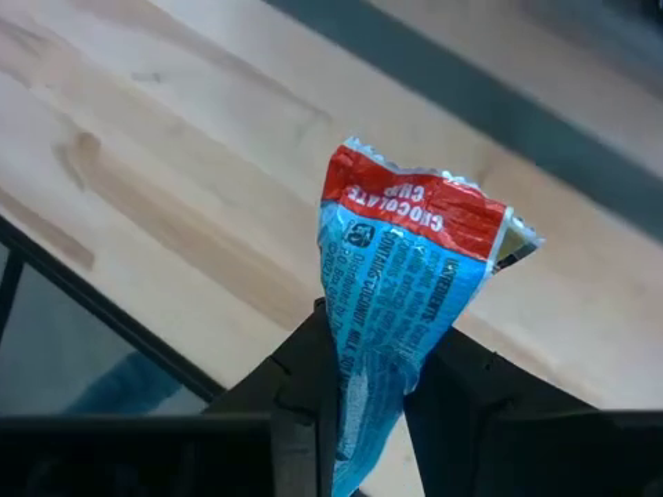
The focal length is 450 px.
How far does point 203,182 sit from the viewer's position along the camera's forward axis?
0.269 metres

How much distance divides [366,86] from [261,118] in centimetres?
6.1

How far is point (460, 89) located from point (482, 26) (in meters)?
0.028

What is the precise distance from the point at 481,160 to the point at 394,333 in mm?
163

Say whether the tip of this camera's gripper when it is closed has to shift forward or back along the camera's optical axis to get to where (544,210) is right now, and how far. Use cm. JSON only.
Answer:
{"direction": "forward", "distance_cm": 10.5}

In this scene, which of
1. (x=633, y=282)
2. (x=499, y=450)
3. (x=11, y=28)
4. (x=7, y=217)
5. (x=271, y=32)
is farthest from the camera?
(x=7, y=217)

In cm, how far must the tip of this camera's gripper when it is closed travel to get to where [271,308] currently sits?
17.3

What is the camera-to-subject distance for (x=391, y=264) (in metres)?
0.074

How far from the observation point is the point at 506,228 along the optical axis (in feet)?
0.239

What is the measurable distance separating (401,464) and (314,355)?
23.1cm

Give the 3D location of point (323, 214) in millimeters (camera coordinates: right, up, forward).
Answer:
(-1, 6, 79)

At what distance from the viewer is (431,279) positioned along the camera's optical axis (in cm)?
7.3

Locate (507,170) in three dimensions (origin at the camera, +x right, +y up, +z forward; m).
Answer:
(0.084, 0.037, 0.215)

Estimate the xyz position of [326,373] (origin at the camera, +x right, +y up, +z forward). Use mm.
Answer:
(-1, -19, 70)

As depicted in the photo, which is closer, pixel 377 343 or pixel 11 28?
pixel 377 343

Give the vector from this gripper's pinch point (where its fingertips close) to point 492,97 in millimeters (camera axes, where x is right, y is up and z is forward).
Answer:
(64, 88, 100)

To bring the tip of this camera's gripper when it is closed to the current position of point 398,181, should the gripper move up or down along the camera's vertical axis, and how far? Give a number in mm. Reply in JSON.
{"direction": "up", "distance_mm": 29}

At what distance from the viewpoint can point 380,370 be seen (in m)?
0.082

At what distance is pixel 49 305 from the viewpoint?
1514 mm

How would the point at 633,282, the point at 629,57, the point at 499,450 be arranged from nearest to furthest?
the point at 499,450 → the point at 629,57 → the point at 633,282

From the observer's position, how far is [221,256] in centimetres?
27.7

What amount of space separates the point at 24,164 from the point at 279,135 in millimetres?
194

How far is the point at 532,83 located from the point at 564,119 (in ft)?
0.071

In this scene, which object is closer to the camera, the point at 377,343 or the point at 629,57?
the point at 377,343

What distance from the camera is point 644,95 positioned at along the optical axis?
188 millimetres

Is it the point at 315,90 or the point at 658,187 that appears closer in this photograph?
the point at 658,187

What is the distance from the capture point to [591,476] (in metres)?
0.041
